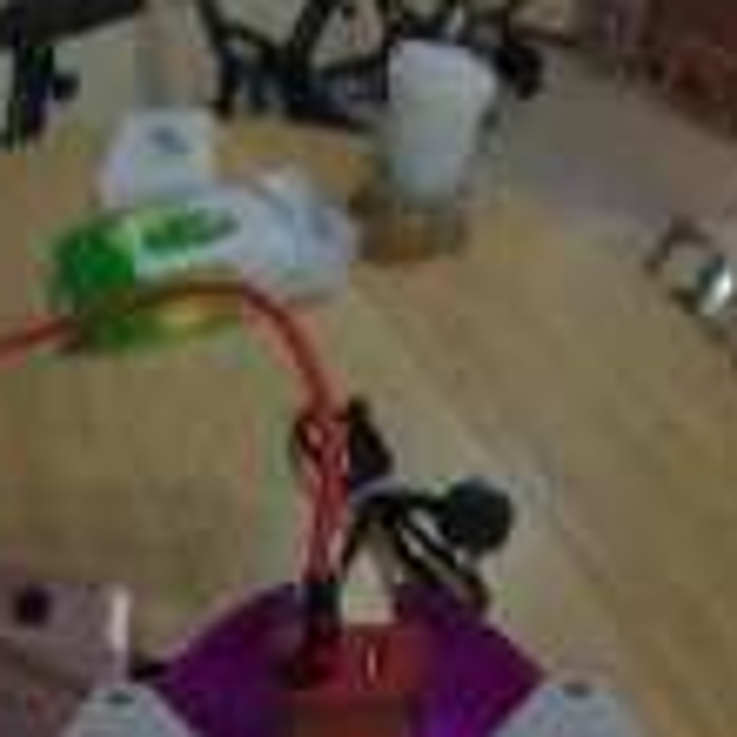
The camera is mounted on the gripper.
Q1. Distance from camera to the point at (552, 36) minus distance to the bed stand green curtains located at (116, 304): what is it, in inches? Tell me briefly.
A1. I can't spot any bed stand green curtains.

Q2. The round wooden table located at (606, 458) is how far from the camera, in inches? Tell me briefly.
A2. Maybe 13.5 inches.

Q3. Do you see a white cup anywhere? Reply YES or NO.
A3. YES

